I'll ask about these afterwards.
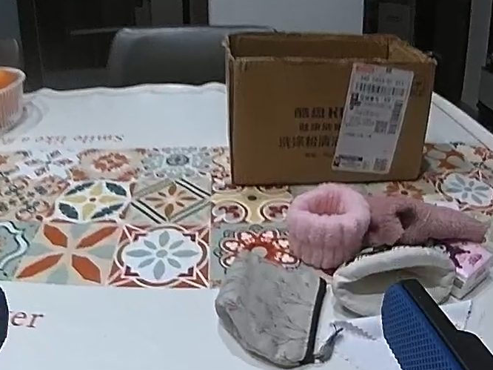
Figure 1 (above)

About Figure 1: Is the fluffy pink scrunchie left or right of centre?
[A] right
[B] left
A
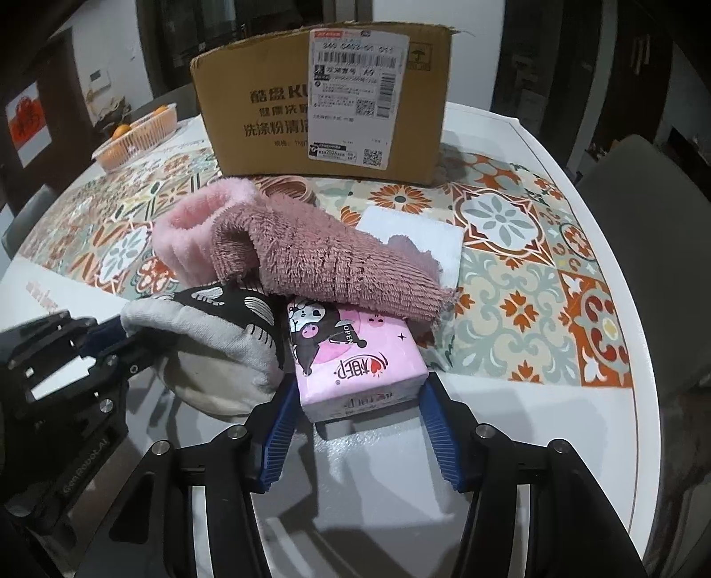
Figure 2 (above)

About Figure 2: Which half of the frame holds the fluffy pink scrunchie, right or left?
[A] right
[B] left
B
